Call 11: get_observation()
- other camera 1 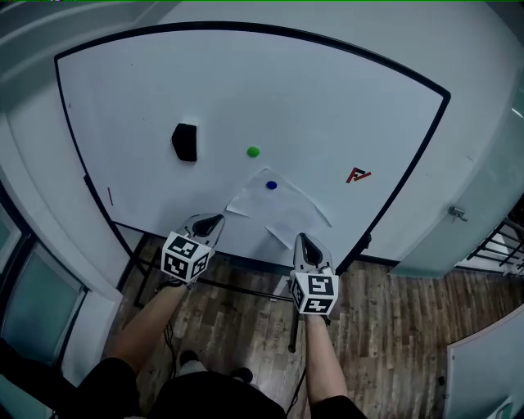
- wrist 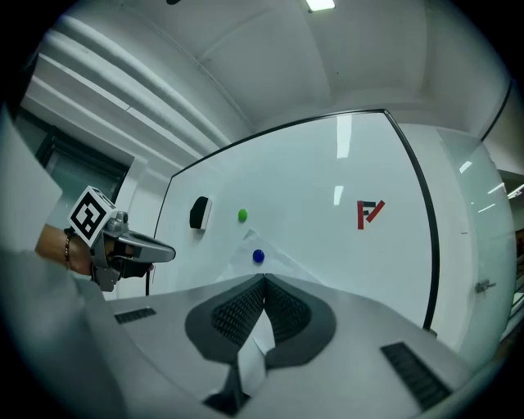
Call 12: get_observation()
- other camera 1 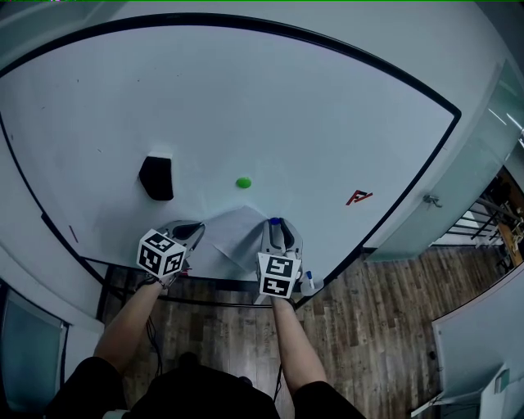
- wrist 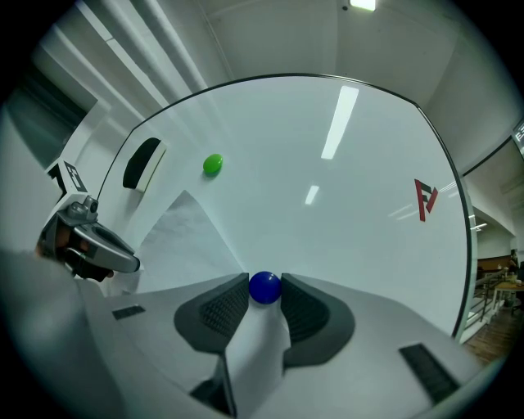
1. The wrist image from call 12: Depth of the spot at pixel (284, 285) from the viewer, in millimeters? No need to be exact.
97 millimetres
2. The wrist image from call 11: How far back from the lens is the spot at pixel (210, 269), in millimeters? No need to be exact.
337 millimetres
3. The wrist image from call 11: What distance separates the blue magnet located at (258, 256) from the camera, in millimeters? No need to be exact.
270 millimetres
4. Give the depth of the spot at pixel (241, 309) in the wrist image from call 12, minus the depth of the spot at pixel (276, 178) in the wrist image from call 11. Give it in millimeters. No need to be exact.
-229 millimetres
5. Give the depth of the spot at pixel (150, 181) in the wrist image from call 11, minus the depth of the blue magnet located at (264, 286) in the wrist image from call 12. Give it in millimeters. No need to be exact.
665 millimetres
